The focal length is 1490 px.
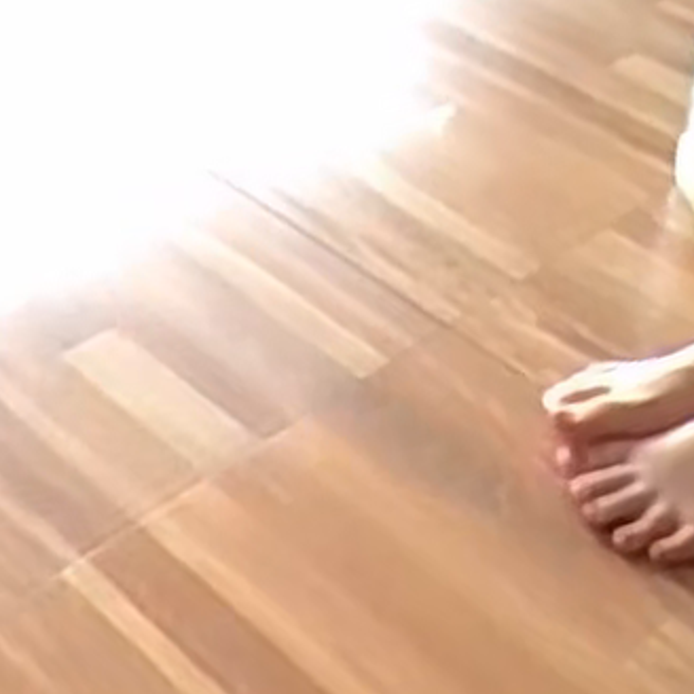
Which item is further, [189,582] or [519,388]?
[519,388]

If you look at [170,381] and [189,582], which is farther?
[170,381]

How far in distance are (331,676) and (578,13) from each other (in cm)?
86.6

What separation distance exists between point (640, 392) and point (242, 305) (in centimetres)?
26.0

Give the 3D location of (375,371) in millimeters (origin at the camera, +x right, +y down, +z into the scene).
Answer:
(19, 15, 986)

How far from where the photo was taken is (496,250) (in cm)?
108.6

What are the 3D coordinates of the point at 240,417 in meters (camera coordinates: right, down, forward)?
(-0.067, 0.044, 0.952)

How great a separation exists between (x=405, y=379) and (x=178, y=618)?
22.9cm

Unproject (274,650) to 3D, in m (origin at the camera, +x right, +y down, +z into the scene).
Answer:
(-0.039, 0.160, 0.818)

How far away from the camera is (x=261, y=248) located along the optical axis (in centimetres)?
110.3

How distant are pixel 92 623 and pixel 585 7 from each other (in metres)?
0.897

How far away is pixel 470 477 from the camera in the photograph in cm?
91.2

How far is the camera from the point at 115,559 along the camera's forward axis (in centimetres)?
85.3

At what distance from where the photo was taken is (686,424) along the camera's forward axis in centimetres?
90.3

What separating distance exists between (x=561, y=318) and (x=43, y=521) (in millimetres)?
380

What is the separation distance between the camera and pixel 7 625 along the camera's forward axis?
2.632 ft

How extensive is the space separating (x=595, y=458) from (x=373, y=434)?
135 mm

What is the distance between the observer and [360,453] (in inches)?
36.42

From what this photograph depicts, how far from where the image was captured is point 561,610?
84.9 cm

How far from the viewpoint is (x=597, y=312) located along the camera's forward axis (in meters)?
1.069
